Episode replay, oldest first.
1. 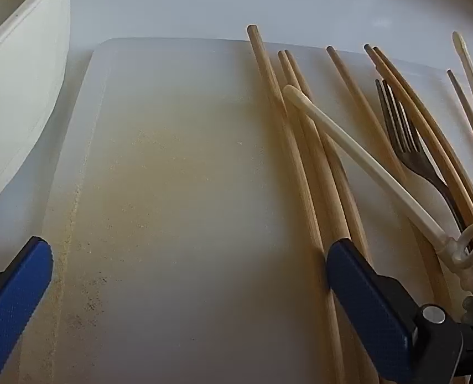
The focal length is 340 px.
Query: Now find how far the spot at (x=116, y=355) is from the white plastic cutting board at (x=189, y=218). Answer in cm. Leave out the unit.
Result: 5.9
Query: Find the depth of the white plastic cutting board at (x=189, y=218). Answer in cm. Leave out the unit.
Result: 13.1
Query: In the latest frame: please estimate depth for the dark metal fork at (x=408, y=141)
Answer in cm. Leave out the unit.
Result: 15.7
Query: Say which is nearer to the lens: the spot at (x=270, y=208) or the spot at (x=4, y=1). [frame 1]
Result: spot at (x=270, y=208)
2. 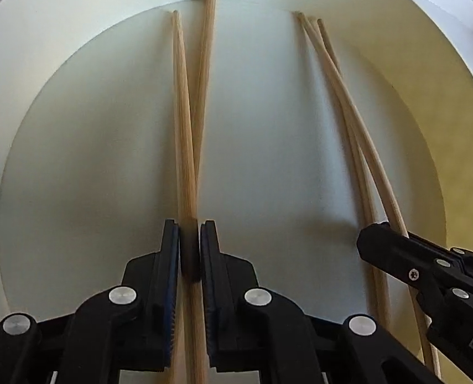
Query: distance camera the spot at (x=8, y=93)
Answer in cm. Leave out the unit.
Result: 10.7
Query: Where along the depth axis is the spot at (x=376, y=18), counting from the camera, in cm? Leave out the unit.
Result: 18.4
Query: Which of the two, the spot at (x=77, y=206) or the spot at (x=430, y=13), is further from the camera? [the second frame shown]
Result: spot at (x=430, y=13)
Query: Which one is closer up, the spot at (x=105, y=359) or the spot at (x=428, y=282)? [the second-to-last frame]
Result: spot at (x=105, y=359)
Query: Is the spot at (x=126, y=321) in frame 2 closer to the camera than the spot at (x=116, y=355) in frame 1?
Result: yes
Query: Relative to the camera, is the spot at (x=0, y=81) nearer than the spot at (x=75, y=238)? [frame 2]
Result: yes
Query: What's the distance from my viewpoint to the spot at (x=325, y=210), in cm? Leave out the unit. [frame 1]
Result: 14.0
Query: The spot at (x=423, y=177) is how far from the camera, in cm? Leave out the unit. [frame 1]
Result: 14.9
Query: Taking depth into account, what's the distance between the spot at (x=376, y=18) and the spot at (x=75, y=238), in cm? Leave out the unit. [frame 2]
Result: 21.0
